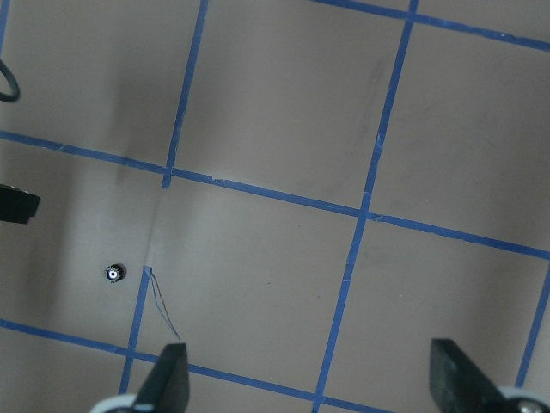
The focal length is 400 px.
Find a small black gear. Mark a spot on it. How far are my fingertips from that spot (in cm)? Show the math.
Where the fingertips would meet: pixel (306, 350), depth: about 16.0 cm
Small black gear: pixel (115, 271), depth: about 50.4 cm
Forward = object depth - fingertip depth = 50.4 - 16.0 = 34.4 cm
Right of the fingertips: about -21.5 cm
Down from the fingertips: about 2.4 cm
Straight-line distance = sqrt(forward^2 + right^2 + down^2) = sqrt(34.4^2 + (-21.5)^2 + 2.4^2) = 40.6 cm
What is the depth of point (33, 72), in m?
0.498
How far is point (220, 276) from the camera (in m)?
0.504
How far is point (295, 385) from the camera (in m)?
0.509
